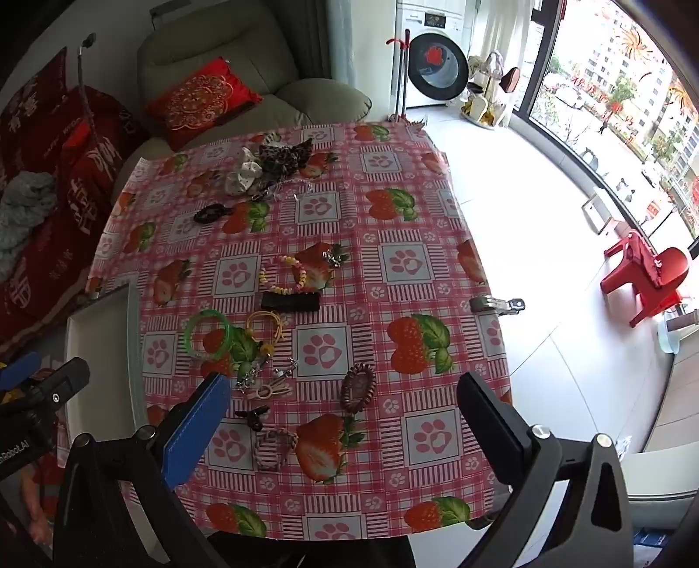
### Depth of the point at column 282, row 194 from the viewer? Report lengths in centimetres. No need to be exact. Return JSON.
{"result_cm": 46}

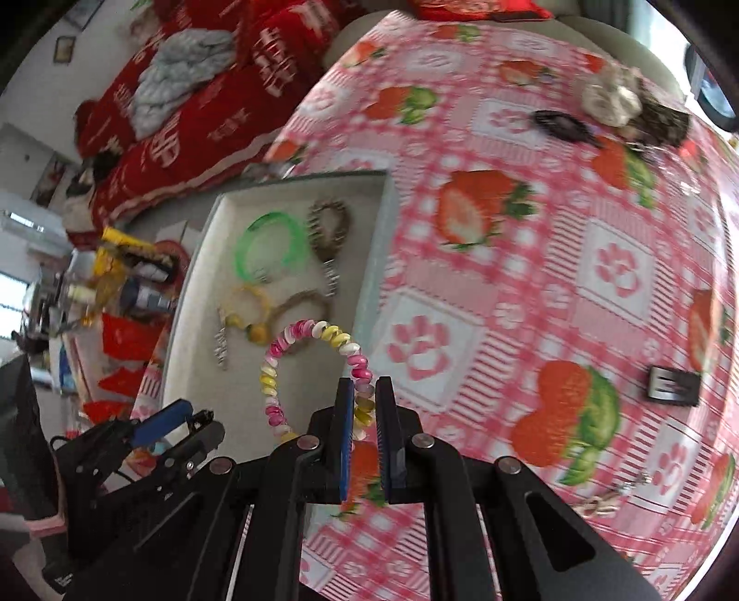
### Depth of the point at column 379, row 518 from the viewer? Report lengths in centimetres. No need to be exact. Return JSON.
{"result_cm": 18}

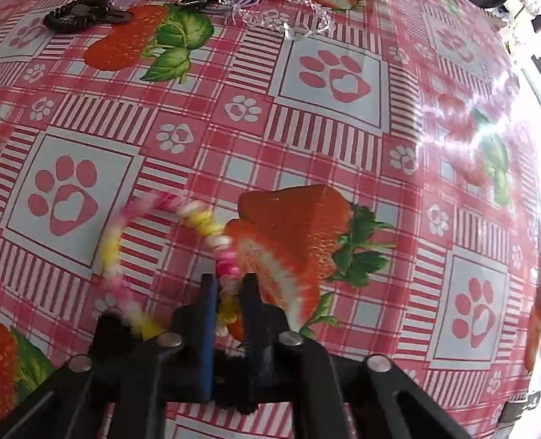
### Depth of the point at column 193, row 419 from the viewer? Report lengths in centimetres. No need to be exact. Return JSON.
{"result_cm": 11}

